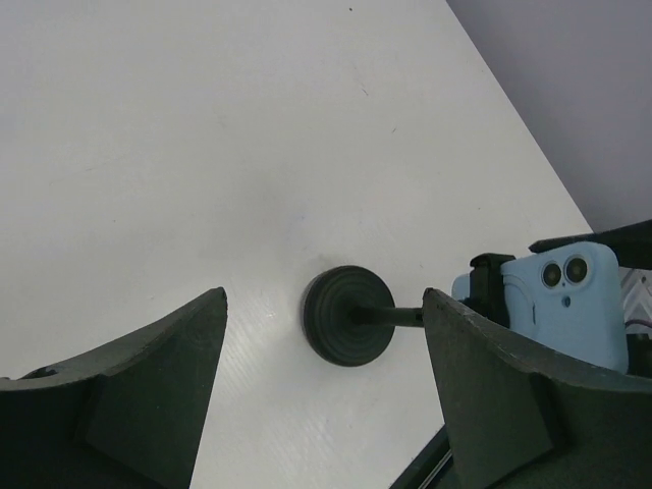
How far is the spot at column 268, row 358 from where the picture was taken? (in cm)
Answer: Approx. 41.1 centimetres
How far are the spot at column 418, row 455 and the spot at column 510, row 175 from each other? (in cm)
Answer: Approx. 45.3 centimetres
Estimate the camera's range to the spot at column 636, row 37. (in cm)
Answer: Approx. 58.6 centimetres
What's the camera's distance to the spot at column 416, row 376? (in cm)
Answer: Approx. 47.9 centimetres
I want to know how far the spot at column 418, row 455 is from the camera. (in cm)
Answer: Approx. 45.4 centimetres
